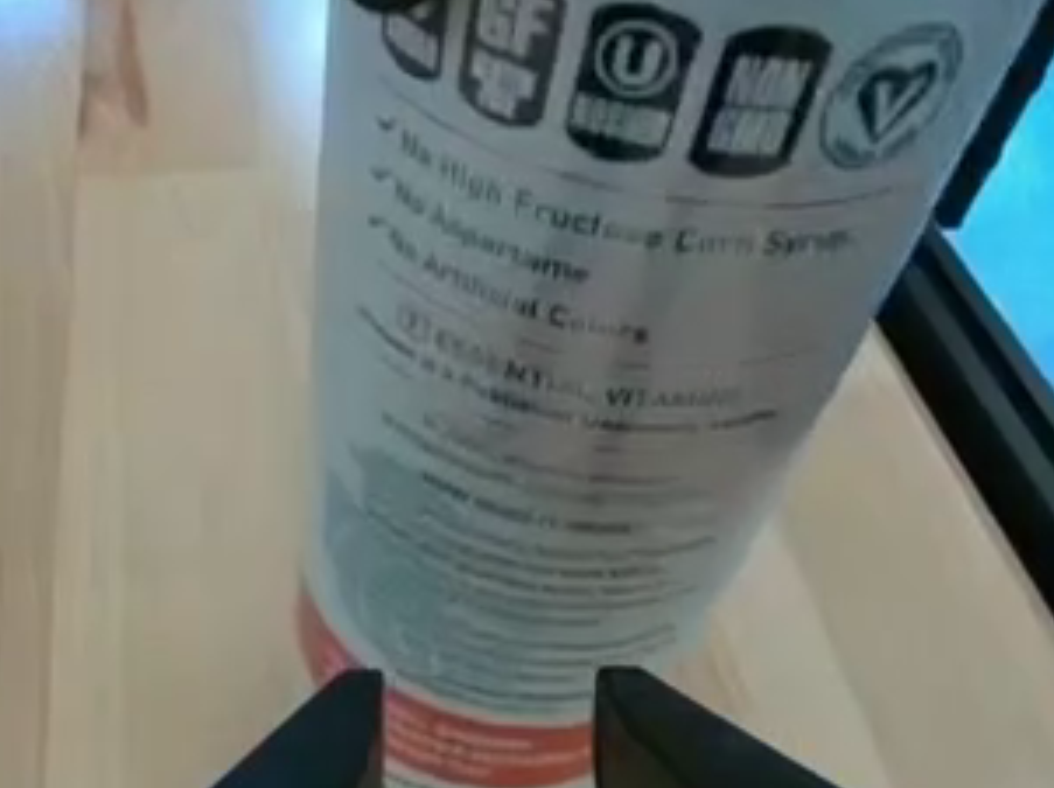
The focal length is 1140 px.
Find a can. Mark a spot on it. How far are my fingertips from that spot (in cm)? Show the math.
Where the fingertips would meet: pixel (482, 714), depth ≈ 11.0 cm
Can: pixel (642, 134), depth ≈ 8.1 cm
Forward = object depth - fingertip depth = 8.1 - 11.0 = -2.9 cm
Right of the fingertips ≈ 0.9 cm
Down from the fingertips ≈ -4.6 cm
Distance = √(forward² + right² + down²) = √((-2.9)² + 0.9² + (-4.6)²) = 5.5 cm
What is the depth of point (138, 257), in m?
0.27
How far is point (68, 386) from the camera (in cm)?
23.8
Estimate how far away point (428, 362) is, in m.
0.10
